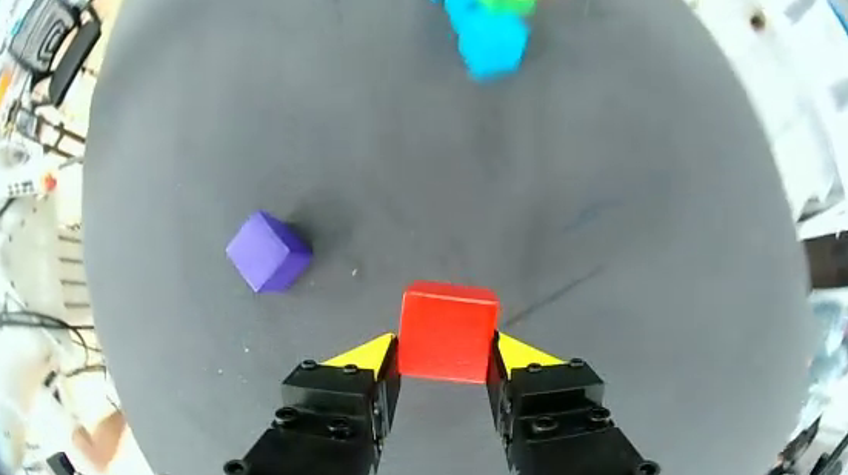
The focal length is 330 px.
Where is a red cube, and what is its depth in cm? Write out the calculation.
Pixel: (447, 318)
Opposite edges: (401, 326), (493, 337)
Size in pixels = √((493 − 401)² + (337 − 326)²) = 93 px
Real size ≈ 2.9 cm
Distance from the camera = focal length × real size / size in pixels = 330 × 2.9 / 93 = 10.3 cm
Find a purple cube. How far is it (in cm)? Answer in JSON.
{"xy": [268, 254], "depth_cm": 13.9}
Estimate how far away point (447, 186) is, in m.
0.179
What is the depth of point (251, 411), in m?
0.151
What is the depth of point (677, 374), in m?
0.167
